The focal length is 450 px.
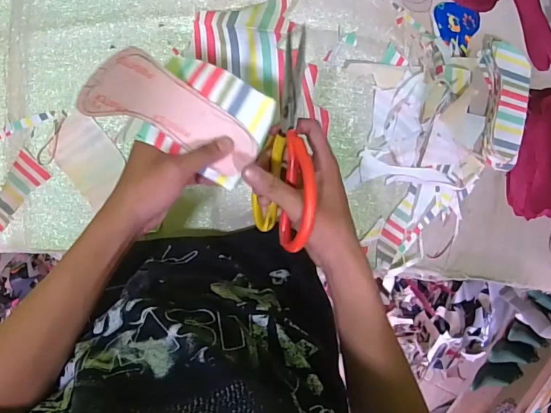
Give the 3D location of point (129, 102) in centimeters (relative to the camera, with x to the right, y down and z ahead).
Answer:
(-12.2, -9.4, 36.7)

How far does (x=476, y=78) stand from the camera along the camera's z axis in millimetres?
581

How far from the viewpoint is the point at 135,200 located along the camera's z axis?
36.8 centimetres

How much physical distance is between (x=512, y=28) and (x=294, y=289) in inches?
21.93

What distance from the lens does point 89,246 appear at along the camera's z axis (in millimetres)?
353

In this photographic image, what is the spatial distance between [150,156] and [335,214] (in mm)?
171

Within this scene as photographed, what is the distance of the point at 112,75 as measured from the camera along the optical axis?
13.80 inches

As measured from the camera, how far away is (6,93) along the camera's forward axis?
51.4cm

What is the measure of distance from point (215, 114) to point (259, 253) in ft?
0.605

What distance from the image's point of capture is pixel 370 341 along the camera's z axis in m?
0.397

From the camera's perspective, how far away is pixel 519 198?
64.6 centimetres

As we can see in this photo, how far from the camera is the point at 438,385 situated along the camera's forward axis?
1.552m

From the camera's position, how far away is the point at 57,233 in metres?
0.563

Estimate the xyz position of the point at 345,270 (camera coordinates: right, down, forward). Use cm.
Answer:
(6.5, 5.6, 40.3)

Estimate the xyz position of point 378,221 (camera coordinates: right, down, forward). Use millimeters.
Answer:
(147, 18, 627)
